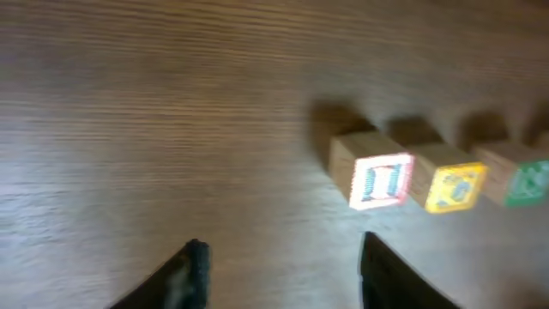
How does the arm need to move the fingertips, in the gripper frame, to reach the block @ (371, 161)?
4.8 centimeters right; 0.9 centimeters up; 5.1 centimeters forward.

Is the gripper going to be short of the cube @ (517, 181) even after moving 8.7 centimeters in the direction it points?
No.

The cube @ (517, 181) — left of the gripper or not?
No.

